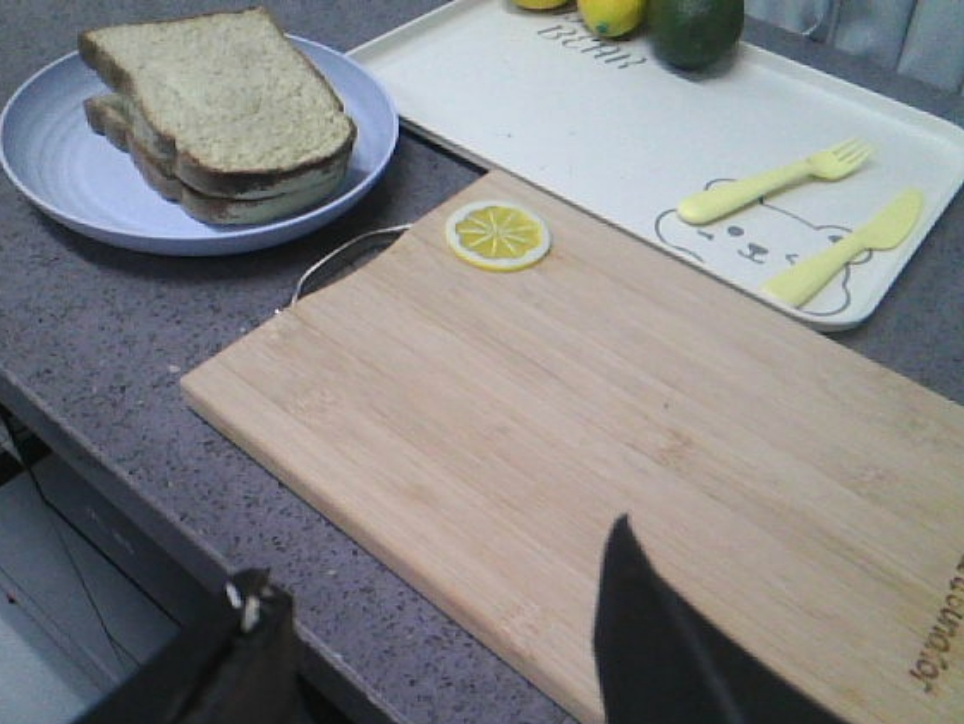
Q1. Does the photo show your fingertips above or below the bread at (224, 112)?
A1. below

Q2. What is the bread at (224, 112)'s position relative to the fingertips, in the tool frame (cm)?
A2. left 11.2, up 5.2 and forward 38.0

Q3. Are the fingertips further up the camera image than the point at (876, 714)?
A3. yes

